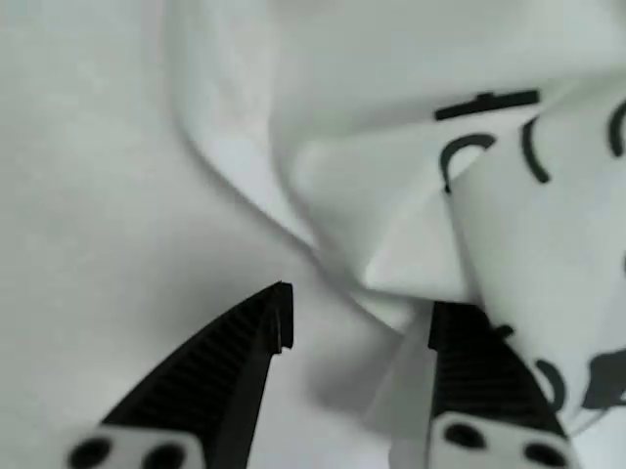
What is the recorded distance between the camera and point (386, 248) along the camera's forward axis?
11.0cm

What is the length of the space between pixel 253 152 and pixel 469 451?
0.083 m

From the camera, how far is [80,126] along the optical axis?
0.112 metres

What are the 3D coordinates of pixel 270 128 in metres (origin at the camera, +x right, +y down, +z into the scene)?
(-0.008, -0.027, 0.117)

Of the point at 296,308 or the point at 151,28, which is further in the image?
the point at 296,308

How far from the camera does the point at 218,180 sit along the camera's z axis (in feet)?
0.392

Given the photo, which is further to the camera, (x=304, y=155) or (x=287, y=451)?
(x=287, y=451)

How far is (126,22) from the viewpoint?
103 mm

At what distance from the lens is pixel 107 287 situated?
0.423ft

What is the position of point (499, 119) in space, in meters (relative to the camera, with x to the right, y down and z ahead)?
(0.044, -0.024, 0.100)

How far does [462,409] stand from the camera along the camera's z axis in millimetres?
81

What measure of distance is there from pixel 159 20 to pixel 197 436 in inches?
3.51

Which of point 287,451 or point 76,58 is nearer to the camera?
point 76,58

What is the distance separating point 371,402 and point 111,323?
0.298 feet

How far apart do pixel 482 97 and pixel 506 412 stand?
6.7cm

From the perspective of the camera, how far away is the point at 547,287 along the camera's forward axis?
0.098 metres

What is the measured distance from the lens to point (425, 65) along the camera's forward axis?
105 millimetres

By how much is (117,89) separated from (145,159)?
0.018 metres

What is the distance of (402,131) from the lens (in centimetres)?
10.5

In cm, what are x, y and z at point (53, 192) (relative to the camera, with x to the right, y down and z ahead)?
(-6.5, -0.9, 11.7)

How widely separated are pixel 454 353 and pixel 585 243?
0.037 m
